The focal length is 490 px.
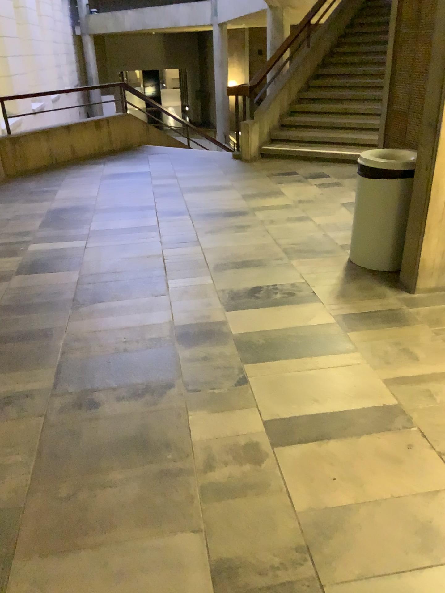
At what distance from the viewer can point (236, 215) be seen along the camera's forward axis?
450 centimetres

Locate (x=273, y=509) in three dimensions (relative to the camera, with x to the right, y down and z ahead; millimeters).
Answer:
(174, 735, 1643)

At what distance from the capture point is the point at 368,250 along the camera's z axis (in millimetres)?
3334

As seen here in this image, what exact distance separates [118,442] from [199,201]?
3.32 meters

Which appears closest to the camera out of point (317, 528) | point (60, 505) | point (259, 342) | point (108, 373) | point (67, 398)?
point (317, 528)

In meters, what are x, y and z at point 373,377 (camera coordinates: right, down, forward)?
(0.70, 0.41, 2.28)

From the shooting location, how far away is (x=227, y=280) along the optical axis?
10.8 ft

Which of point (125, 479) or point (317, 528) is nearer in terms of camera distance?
point (317, 528)

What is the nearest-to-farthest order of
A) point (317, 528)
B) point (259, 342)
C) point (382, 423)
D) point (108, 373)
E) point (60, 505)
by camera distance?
1. point (317, 528)
2. point (60, 505)
3. point (382, 423)
4. point (108, 373)
5. point (259, 342)

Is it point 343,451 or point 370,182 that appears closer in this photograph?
point 343,451

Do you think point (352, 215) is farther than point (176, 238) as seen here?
No

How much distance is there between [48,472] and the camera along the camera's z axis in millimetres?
1827

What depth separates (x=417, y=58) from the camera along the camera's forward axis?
10.4ft

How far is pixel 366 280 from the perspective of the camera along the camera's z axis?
10.6ft

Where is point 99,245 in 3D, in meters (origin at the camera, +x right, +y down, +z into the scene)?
(-0.98, -0.36, 3.96)

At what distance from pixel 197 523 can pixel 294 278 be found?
1962 millimetres

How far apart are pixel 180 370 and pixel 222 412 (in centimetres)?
37

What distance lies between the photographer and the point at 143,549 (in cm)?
153

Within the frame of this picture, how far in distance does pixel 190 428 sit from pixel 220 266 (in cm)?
166

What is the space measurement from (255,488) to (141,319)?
1368mm

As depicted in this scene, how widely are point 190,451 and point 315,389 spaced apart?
2.15 ft

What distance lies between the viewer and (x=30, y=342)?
2670 millimetres

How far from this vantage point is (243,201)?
191 inches
